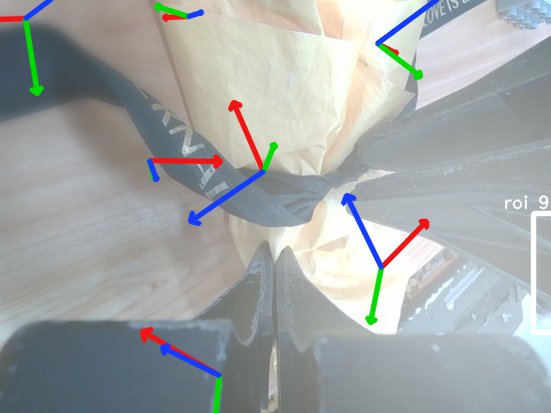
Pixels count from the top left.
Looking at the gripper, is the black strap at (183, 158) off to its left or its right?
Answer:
Left
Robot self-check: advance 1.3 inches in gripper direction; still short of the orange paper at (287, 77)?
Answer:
No
